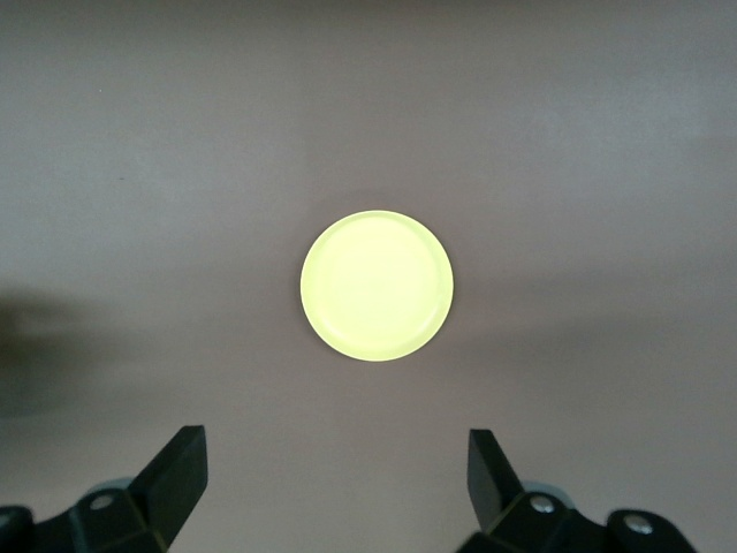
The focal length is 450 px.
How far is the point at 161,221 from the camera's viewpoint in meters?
0.54

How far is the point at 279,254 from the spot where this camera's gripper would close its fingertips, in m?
0.41

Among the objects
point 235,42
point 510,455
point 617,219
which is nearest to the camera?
point 235,42

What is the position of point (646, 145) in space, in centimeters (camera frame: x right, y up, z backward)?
(33.6, 16.2, -53.9)

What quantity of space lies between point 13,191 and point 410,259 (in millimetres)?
485

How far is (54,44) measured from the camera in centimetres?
51.0

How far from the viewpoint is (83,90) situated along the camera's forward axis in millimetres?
517

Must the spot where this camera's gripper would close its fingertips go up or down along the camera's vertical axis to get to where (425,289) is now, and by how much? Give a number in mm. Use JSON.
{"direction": "up", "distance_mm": 46}

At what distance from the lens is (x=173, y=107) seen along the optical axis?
52.2 cm

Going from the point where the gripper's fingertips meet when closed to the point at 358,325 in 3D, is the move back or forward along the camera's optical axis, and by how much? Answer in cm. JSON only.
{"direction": "forward", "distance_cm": 39.2}

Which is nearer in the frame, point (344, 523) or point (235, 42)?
point (235, 42)

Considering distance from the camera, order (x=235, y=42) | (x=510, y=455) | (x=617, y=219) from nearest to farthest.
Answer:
(x=235, y=42) → (x=617, y=219) → (x=510, y=455)

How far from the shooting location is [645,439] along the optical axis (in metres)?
0.59

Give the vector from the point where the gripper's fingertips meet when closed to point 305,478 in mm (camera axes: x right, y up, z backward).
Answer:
(-76, -205, -422)

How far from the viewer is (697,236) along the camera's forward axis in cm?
55.5

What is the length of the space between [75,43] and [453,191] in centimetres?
47.3

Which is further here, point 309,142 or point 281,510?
point 281,510

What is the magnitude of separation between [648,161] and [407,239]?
31.2 cm

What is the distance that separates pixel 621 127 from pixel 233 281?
0.51 meters

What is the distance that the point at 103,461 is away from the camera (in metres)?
0.58

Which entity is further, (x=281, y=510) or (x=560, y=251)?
(x=281, y=510)

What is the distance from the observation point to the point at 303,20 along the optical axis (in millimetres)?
512

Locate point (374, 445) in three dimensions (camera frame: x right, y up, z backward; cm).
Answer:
(0.4, -21.8, -58.2)

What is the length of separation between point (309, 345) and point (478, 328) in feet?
0.70

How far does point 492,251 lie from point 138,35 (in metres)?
0.49

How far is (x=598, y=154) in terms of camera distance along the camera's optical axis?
53.9 centimetres

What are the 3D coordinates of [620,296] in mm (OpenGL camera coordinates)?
(316, -23, -563)
